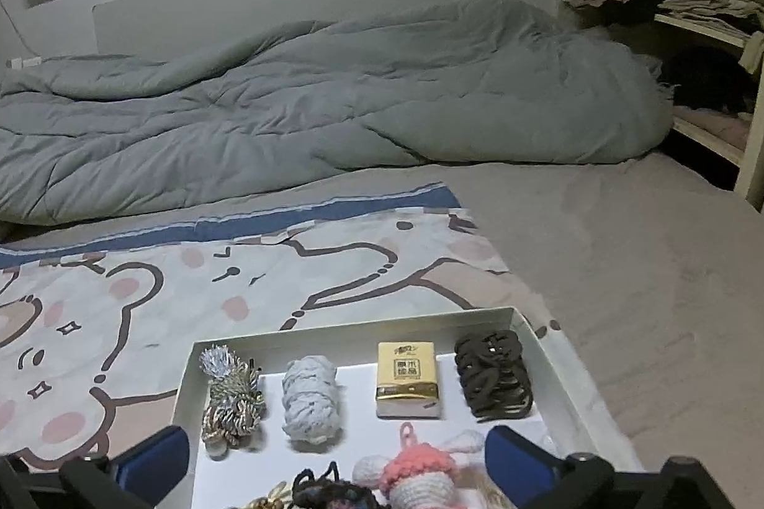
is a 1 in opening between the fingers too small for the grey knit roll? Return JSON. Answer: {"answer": true}
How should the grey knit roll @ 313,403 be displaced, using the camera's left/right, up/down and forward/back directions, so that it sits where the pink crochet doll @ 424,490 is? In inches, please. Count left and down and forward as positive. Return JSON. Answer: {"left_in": -3.1, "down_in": 1.8, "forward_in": -3.1}
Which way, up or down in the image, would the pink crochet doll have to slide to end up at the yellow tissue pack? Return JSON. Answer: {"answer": "up"}
